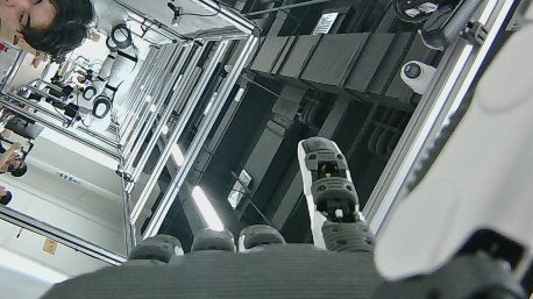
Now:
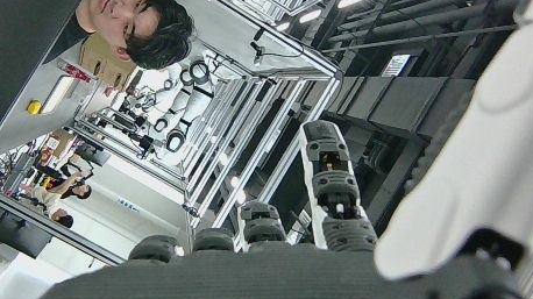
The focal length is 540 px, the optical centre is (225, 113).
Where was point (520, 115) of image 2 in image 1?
moved
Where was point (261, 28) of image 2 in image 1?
out of view
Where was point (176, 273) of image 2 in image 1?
on the gripper
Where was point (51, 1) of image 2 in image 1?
out of view
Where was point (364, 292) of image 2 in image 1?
on the gripper
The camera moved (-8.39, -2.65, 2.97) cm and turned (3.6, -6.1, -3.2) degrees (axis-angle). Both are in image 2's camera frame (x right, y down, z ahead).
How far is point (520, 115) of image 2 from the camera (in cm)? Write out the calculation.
In image 1: it moved, so can't triangulate
Estimated depth ≈ 14.7 cm
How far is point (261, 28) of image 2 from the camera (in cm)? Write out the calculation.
In image 1: out of view, so can't triangulate
Estimated depth ≈ 221.7 cm
